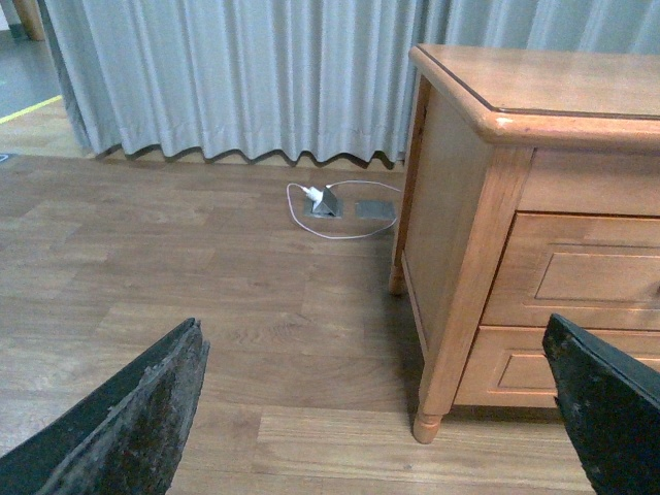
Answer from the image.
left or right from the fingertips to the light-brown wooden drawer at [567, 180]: Right
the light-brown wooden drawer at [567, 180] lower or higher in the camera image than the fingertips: Higher
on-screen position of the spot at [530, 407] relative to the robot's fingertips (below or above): Below
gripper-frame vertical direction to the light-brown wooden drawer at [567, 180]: Down
